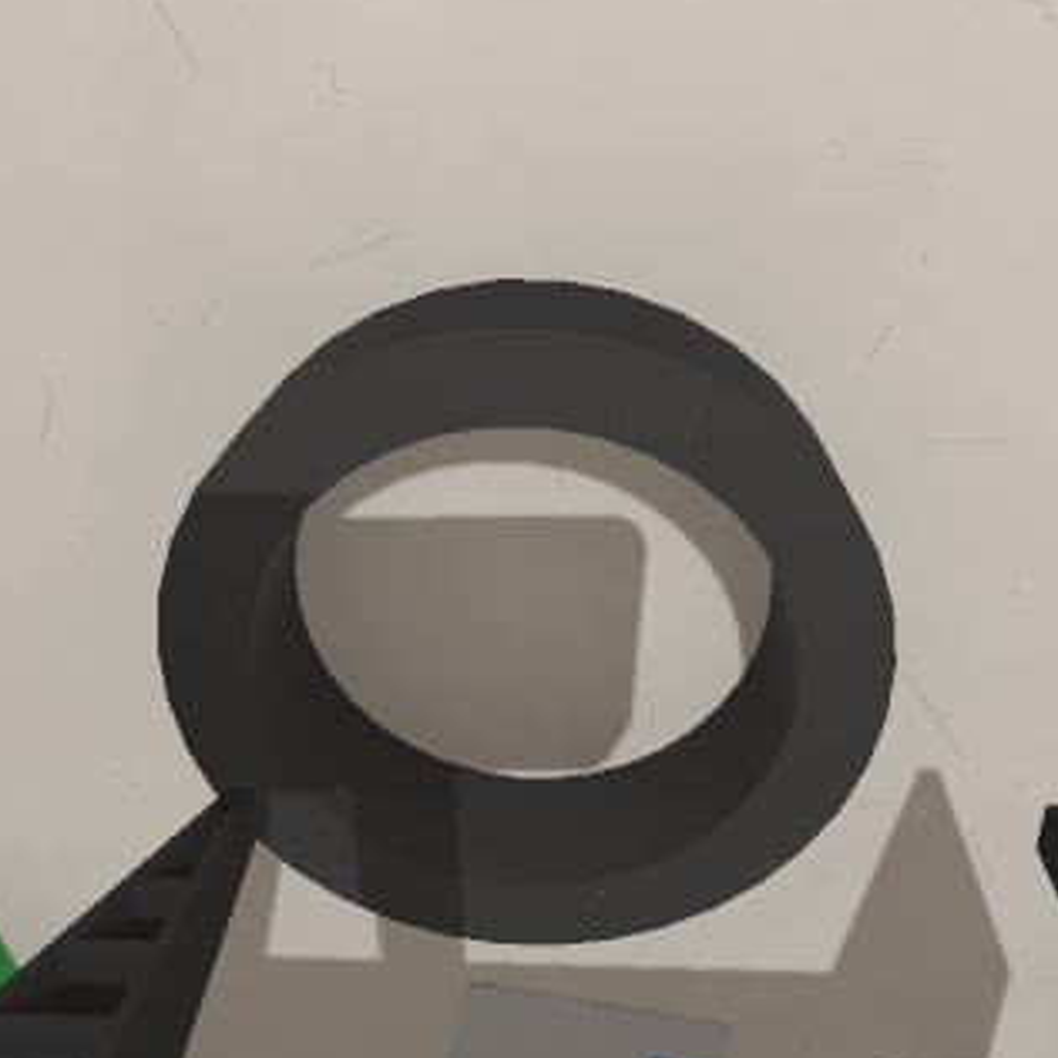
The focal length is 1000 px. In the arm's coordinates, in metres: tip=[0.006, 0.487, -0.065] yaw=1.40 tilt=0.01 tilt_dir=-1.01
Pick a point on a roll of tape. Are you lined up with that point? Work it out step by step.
Roll of tape: pixel (495, 824)
Going straight down, the gripper lands at: (635, 672)
Error right in the image ≈ -0.022 m
Error up in the image ≈ -0.023 m
Image right, in the arm's axes = (cos(yaw), sin(yaw)) = (cos(1.40), sin(1.40)) = (0.170, 0.985)
Image up, in the arm's axes = (-sin(yaw), cos(yaw)) = (-0.985, 0.170)
Move = error right × image right + error up × image up = -0.022 × (0.170, 0.985) + (-0.023) × (-0.985, 0.170) = (0.019, -0.026) m
Target = tip + move = (0.006, 0.487) + (0.019, -0.026) = (0.025, 0.461) m
Distance to move = √(0.019² + (-0.026)²) = 0.032 m
Lined up (within 0.02 m)? 0.032 ≥ 0.02, so no
